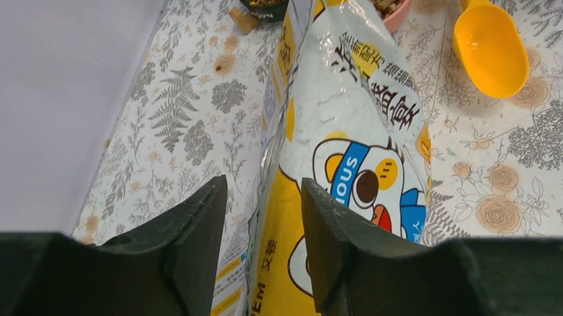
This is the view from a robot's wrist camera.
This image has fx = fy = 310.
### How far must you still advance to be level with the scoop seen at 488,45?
Around 24.5 cm

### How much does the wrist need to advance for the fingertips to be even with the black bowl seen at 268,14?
Around 37.5 cm

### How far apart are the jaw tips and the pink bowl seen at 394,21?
Around 34.4 cm

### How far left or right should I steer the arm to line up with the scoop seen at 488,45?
26.4 cm right

